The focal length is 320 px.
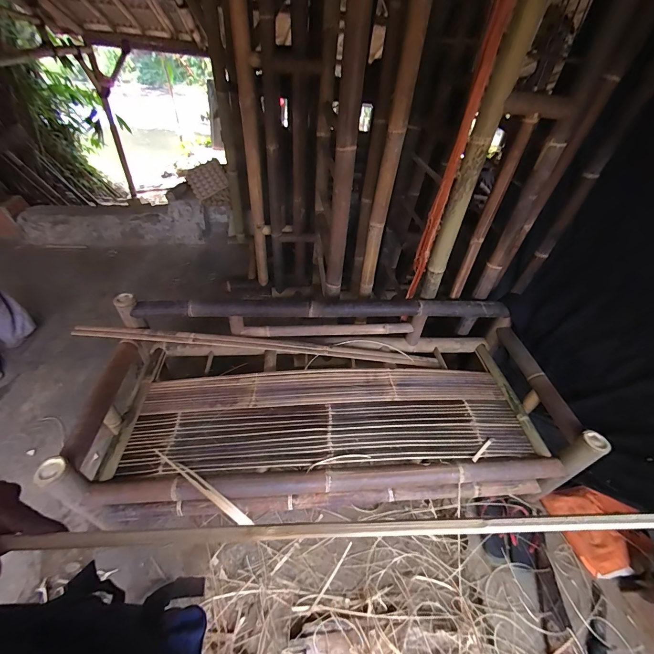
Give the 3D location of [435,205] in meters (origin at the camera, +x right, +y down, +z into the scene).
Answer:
(0.378, -0.425, 1.127)

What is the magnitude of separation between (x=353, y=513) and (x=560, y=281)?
146.5 centimetres

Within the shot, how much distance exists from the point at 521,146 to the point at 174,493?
153.2cm

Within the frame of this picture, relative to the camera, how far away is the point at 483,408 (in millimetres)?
1271

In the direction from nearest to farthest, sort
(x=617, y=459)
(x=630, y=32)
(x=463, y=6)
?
(x=630, y=32) < (x=463, y=6) < (x=617, y=459)

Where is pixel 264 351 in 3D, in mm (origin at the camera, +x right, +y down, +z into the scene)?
(-279, 109, 1433)

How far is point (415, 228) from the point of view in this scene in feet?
6.14

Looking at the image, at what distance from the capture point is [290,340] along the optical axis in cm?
143.4

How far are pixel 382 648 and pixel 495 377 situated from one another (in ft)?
3.34

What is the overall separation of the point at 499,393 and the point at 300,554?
98.5 centimetres

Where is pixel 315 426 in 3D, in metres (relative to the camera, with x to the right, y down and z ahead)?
(-0.041, 0.361, 1.167)

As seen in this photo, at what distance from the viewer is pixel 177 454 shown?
1077 mm

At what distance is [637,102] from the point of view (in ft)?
3.17

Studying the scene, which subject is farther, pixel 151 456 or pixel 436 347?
pixel 436 347

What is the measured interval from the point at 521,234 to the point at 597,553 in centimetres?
117.7

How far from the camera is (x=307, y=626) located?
0.98 metres

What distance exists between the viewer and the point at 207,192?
2.50m

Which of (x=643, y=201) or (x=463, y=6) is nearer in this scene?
(x=463, y=6)

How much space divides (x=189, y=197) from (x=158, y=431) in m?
2.02

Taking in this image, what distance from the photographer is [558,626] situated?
101.5 centimetres

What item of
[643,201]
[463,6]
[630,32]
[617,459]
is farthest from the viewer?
[643,201]

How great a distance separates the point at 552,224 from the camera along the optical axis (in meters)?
1.28

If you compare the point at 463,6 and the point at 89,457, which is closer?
the point at 463,6
